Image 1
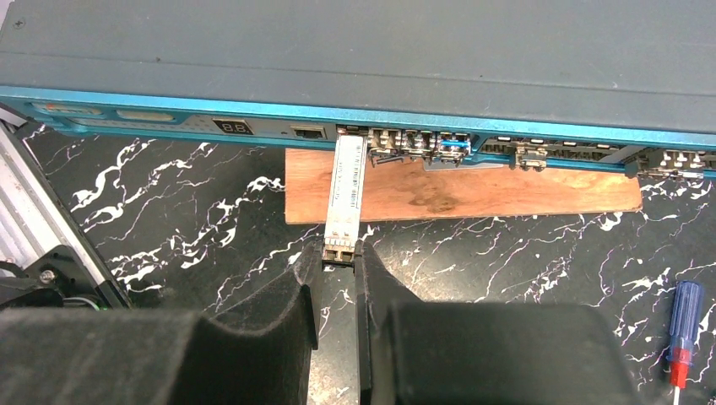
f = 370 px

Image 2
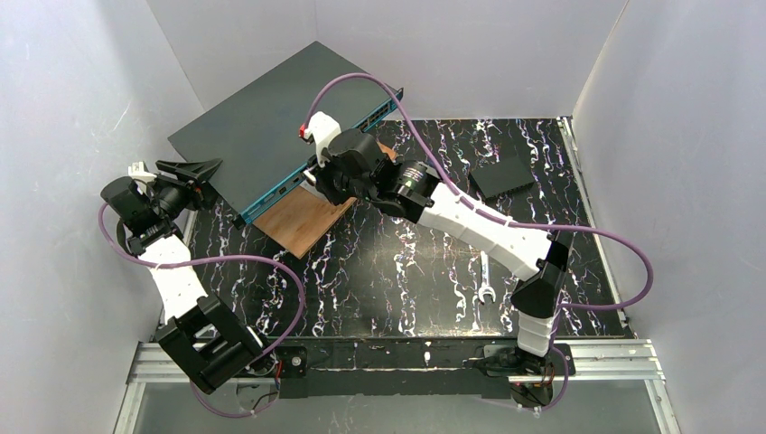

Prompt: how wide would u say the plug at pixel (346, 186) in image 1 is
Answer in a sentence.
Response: The physical width of the plug at pixel (346, 186) in image 1 comes out to 13 millimetres.

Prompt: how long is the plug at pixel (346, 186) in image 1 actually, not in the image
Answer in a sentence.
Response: End to end, the plug at pixel (346, 186) in image 1 spans about 53 millimetres.

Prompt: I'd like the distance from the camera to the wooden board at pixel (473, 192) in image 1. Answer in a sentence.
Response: Looking through the camera, the wooden board at pixel (473, 192) in image 1 is about 448 millimetres away.

